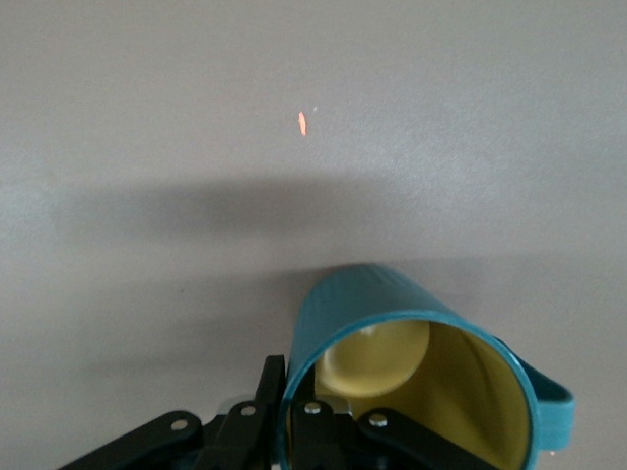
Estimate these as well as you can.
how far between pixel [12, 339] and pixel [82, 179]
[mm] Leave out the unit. 105
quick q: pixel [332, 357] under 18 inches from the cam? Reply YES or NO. YES.
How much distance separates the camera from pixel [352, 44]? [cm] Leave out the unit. 20
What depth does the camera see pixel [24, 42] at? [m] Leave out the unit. 0.21
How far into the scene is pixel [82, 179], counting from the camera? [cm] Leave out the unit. 22
